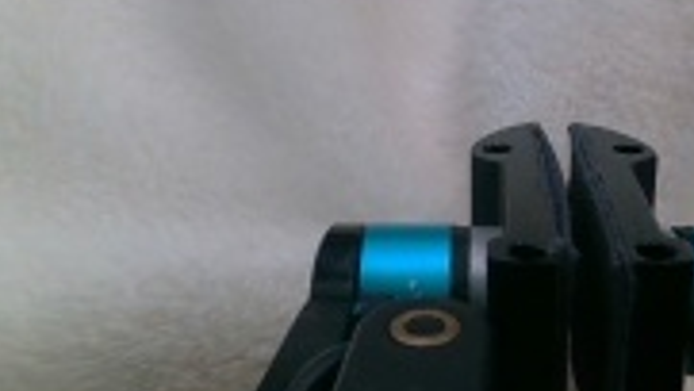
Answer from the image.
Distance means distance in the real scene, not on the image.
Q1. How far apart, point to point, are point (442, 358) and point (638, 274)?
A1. 0.02m

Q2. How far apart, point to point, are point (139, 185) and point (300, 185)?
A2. 0.03m

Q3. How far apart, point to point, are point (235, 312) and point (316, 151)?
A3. 0.04m

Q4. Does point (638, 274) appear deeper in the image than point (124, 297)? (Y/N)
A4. N

